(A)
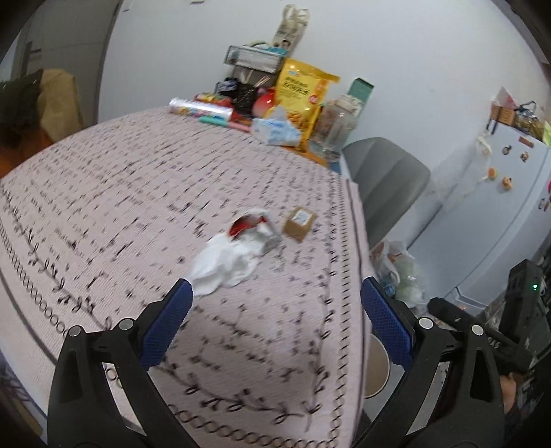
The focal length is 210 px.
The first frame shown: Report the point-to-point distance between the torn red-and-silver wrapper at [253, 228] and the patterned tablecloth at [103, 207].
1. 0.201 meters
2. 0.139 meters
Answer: 1
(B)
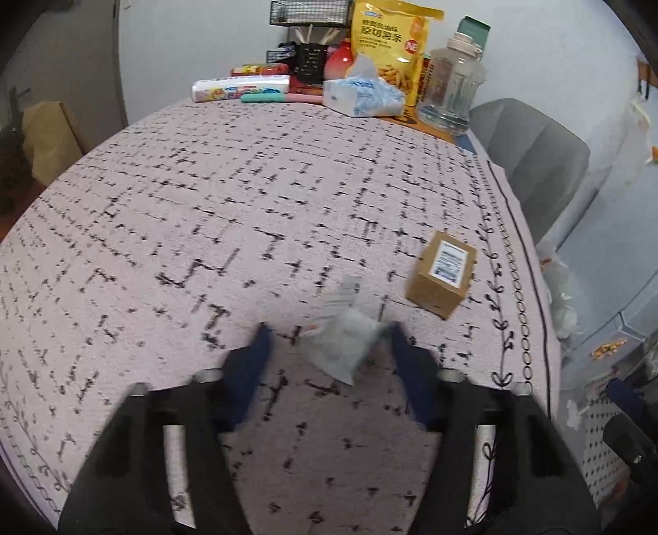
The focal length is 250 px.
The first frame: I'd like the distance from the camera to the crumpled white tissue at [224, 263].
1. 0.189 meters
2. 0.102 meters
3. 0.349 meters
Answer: 1
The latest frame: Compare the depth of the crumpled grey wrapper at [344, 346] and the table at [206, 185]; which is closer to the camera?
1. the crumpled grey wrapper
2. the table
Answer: 1
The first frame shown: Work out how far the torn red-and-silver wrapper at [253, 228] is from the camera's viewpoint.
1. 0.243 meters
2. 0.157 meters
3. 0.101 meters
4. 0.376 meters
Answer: 1
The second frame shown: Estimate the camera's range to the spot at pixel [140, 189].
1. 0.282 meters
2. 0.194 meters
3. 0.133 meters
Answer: 2
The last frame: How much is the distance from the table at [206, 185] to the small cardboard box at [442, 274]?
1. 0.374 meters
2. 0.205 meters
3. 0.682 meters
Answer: 2
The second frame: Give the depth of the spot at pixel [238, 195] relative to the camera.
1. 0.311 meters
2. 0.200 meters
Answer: 2
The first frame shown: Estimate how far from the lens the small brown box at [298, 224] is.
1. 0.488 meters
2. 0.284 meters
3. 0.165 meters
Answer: 2
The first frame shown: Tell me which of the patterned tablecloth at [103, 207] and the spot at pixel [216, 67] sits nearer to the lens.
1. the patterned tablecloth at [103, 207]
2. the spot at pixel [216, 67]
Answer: 1
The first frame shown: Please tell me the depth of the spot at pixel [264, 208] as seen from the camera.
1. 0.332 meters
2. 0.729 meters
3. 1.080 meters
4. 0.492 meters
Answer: 1
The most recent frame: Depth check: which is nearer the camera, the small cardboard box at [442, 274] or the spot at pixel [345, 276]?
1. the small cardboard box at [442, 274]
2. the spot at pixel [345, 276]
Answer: 1
